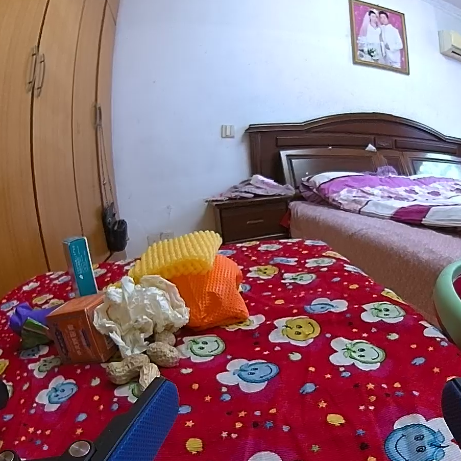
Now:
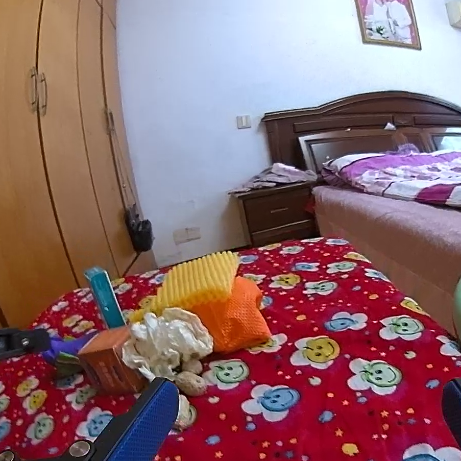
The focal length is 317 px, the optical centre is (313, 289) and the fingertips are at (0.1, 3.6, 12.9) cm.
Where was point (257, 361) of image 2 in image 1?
[233, 338]
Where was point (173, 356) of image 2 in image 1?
[146, 324]
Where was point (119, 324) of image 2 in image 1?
[92, 293]
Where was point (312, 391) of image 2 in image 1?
[292, 366]
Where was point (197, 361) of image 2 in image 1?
[171, 333]
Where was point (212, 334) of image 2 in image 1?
[189, 306]
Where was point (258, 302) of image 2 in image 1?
[237, 282]
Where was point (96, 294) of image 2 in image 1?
[72, 263]
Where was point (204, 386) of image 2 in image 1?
[177, 357]
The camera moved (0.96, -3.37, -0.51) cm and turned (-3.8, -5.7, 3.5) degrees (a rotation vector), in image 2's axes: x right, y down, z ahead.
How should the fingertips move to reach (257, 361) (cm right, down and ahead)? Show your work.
In image 1: (233, 338)
Lens distortion: small
Without the rotation = (233, 338) rotated by (3.8, 5.7, -3.5) degrees = (269, 320)
Disparity in y = 320 − 361 = -41 px
Pixels from centre = 320 − 289 = 31 px
Depth = (focal length × move down − pixels from centre × move ahead) ÷ disparity = (317 × (-3.37) − 31 × (-0.51)) ÷ (-41) = (-1068.29 − (-15.81)) ÷ (-41) = -1052.48 ÷ (-41) = 25.7 cm
Right of the camera ≈ -4.7 cm
Down from the camera ≈ 6.0 cm
Offset = (right, down, depth) − fingertips = (-4.7, 6.0, 25.7) − (0.1, 3.6, 12.9) = (-4.8, 2.4, 12.8) cm
Would the fingertips close on that exact spot? no
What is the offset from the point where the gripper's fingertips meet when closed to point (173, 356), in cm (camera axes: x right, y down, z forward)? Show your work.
In image 1: (146, 324)
Lens distortion: noticeable, but triangulation still works here
Without the rotation = (146, 324) rotated by (3.8, 5.7, -3.5) degrees = (187, 310)
Disparity in y = 310 − 356 = -46 px
Pixels from centre = 310 − 289 = 21 px
Depth = (focal length × move down − pixels from centre × move ahead) ÷ disparity = (317 × (-3.37) − 21 × (-0.51)) ÷ (-46) = (-1068.29 − (-10.71)) ÷ (-46) = -1057.58 ÷ (-46) = 23.0 cm
Right of the camera ≈ -11.1 cm
Down from the camera ≈ 5.3 cm
Offset = (right, down, depth) − fingertips = (-11.1, 5.3, 23.0) − (0.1, 3.6, 12.9) = (-11.2, 1.7, 10.1) cm
Would the fingertips close on that exact spot? no
